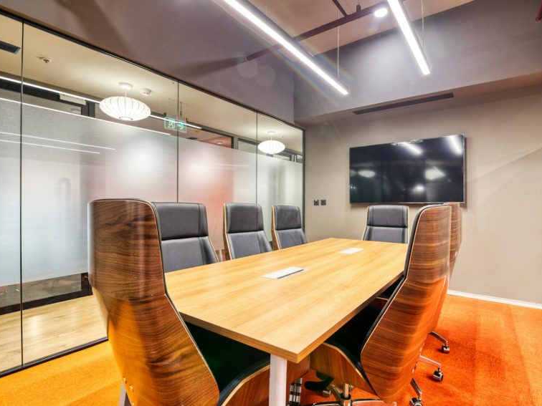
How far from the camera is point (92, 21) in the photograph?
2.46m

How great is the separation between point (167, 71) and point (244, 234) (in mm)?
2000

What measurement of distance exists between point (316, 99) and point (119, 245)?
183 inches

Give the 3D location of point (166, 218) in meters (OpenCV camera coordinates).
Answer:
(-0.79, 0.11, 2.11)

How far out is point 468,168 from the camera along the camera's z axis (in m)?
3.70

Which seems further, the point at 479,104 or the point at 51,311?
the point at 479,104

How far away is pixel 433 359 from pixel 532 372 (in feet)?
2.20

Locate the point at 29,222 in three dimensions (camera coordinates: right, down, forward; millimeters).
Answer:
(-1877, 151, 2220)

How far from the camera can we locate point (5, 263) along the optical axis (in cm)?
211

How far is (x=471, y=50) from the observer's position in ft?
11.1

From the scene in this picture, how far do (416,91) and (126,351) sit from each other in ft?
14.0

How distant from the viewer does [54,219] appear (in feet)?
7.71

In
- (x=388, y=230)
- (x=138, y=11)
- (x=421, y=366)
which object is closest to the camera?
(x=421, y=366)

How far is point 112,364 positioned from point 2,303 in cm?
91

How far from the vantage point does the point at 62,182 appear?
2.38 meters

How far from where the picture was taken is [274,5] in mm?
3500

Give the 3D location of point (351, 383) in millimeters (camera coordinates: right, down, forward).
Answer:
(339, 754, 1124)

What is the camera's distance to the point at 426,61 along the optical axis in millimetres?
2972

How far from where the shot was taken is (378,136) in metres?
4.57

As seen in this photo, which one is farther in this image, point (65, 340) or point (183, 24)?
point (183, 24)

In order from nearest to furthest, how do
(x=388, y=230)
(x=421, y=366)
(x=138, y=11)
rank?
(x=421, y=366) → (x=138, y=11) → (x=388, y=230)

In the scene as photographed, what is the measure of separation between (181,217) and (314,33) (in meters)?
2.85

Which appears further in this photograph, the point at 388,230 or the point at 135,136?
the point at 388,230
